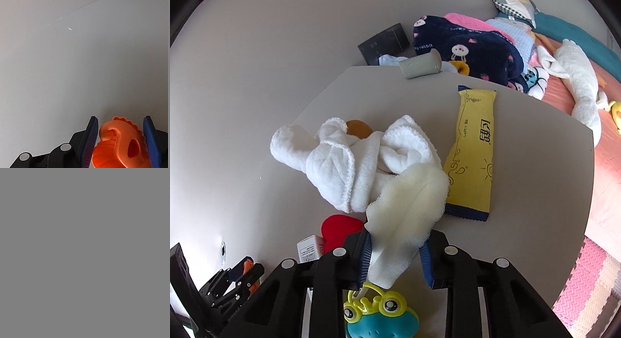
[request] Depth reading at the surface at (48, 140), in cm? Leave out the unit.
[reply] 13.2
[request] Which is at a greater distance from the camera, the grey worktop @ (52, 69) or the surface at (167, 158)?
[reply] grey worktop @ (52, 69)
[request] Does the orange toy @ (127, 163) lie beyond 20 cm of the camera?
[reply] no
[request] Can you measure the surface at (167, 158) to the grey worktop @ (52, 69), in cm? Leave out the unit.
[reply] 16.0
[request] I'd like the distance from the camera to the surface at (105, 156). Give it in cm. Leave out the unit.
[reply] 9.3
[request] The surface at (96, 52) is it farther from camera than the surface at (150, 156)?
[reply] yes
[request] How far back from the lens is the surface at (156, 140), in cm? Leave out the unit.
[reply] 7.2
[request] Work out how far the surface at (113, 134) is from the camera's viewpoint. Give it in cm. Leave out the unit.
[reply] 9.8
